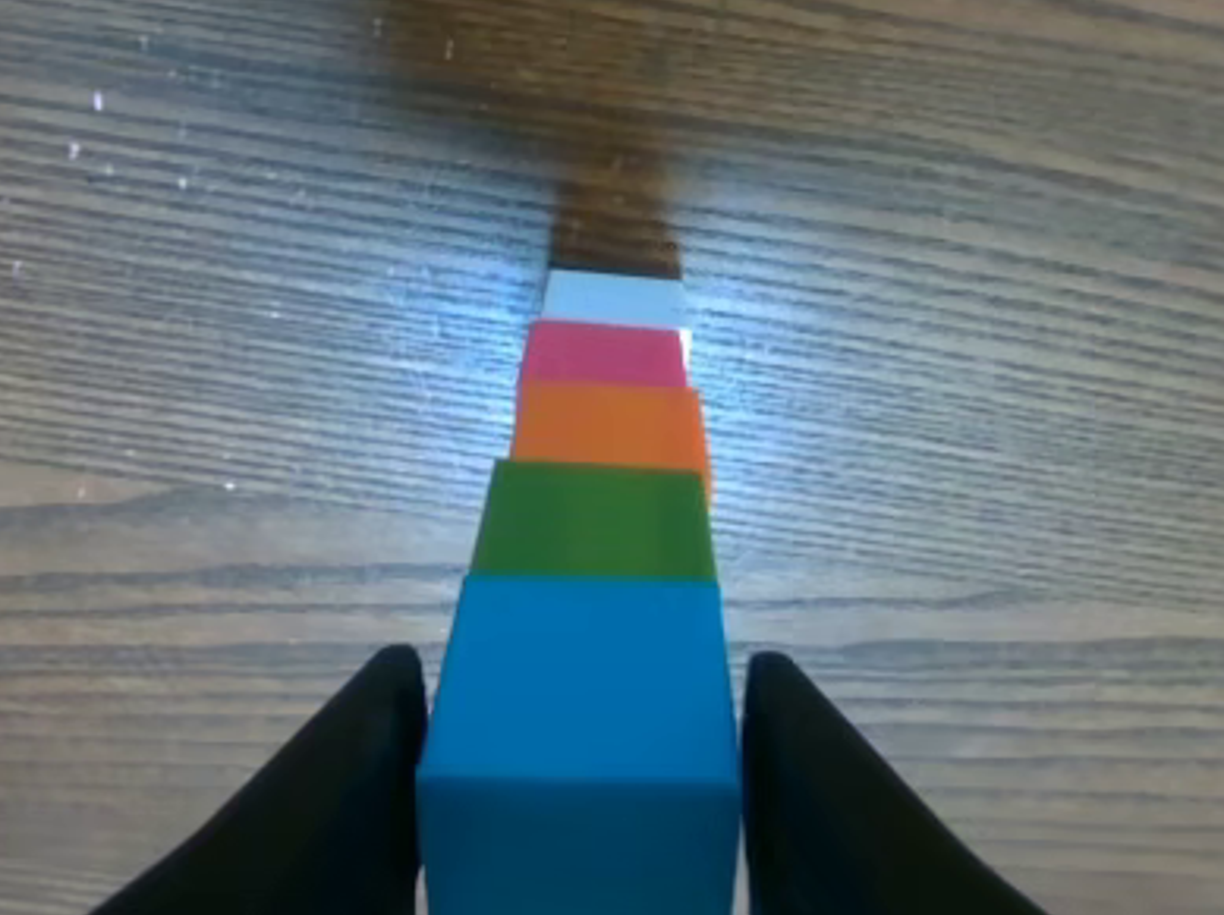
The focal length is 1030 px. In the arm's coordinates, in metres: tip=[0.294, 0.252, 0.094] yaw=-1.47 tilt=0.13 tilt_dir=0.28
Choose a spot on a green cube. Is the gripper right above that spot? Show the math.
Green cube: at (593, 523)
Spot straight below the gripper: (590, 701)
Gap right in the image ≈ 0.000 m
Gap up in the image ≈ 0.013 m
Image right, in the arm's axes = (cos(yaw), sin(yaw)) = (cos(-1.47), sin(-1.47)) = (0.101, -0.995)
Image up, in the arm's axes = (-sin(yaw), cos(yaw)) = (0.995, 0.101)
Move = gap right * image right + gap up * image up = 0.000 * (0.101, -0.995) + 0.013 * (0.995, 0.101) = (0.013, 0.001) m
New position = tip + move = (0.294, 0.252) + (0.013, 0.001) = (0.307, 0.253) m
Length of the move = sqrt(0.013^2 + 0.001^2) = 0.013 m
Lined up (within 0.02 m)? 0.013 < 0.02, so yes
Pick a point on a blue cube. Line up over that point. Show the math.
Blue cube: at (583, 756)
Spot straight below the gripper: (590, 701)
Gap right in the image ≈ 0.000 m
Gap up in the image ≈ 0.010 m, after correcting for the viewing angle (in raw pixels, the point is below the landing spot)
Image right, in the arm's axes = (cos(yaw), sin(yaw)) = (cos(-1.47), sin(-1.47)) = (0.101, -0.995)
Image up, in the arm's axes = (-sin(yaw), cos(yaw)) = (0.995, 0.101)
Move = gap right * image right + gap up * image up = 0.000 * (0.101, -0.995) + 0.010 * (0.995, 0.101) = (0.010, 0.001) m
New position = tip + move = (0.294, 0.252) + (0.010, 0.001) = (0.304, 0.253) m
Length of the move = sqrt(0.010^2 + 0.001^2) = 0.010 m
Lined up before the move (within 0.02 m)? 0.010 < 0.02, so yes
